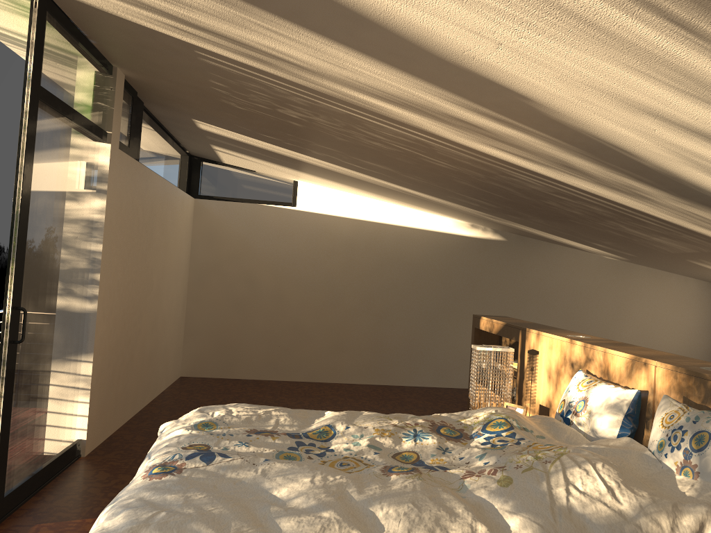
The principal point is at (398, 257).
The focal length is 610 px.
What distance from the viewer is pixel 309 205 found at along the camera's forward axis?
7.03 metres

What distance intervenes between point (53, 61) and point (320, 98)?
137 centimetres

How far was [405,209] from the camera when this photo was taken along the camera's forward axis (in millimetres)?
7196

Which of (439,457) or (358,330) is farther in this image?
(358,330)

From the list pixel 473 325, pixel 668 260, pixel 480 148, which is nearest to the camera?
pixel 480 148

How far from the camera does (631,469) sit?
6.90 ft

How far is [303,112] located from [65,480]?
2579 millimetres

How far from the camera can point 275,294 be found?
22.8 feet

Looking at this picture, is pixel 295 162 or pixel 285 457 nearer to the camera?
pixel 285 457

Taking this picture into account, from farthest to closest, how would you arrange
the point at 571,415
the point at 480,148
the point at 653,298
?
the point at 653,298 > the point at 480,148 > the point at 571,415

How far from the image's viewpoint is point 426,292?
23.7ft

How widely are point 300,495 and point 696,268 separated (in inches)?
248

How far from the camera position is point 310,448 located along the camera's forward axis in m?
2.37

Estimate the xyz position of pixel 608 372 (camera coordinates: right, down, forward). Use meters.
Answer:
(1.03, 0.56, 3.01)

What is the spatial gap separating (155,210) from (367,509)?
409 cm

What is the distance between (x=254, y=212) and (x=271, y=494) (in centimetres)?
539

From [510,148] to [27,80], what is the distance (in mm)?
2563

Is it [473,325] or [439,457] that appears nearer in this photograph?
[439,457]

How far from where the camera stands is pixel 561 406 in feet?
9.93

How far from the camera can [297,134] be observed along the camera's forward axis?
4698 mm

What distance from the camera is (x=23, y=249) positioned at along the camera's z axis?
2.87 meters

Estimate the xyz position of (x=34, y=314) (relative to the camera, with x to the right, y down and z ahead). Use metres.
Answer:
(-1.81, 0.28, 3.04)

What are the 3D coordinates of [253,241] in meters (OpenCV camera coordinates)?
(-1.63, -0.18, 6.93)
